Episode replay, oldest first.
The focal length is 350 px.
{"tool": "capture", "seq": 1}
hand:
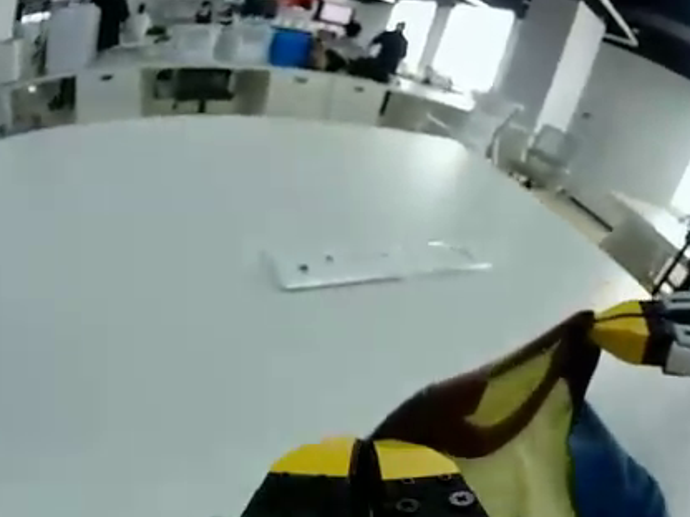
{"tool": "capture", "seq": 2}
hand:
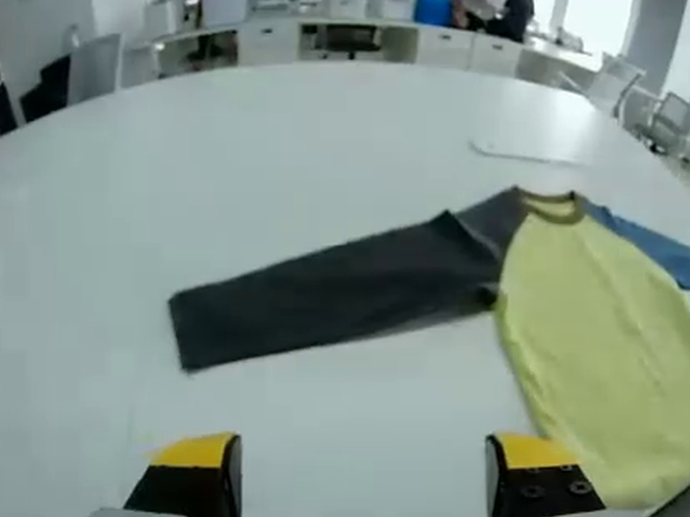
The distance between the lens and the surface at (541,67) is 235.9 centimeters.
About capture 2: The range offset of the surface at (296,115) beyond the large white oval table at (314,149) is 10.5 centimeters.
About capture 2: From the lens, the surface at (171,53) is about 248.9 centimeters away.
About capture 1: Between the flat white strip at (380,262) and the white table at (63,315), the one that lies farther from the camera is the flat white strip.
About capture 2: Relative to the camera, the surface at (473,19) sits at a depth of 201.0 centimeters.
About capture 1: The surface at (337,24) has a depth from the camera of 429.0 centimeters.
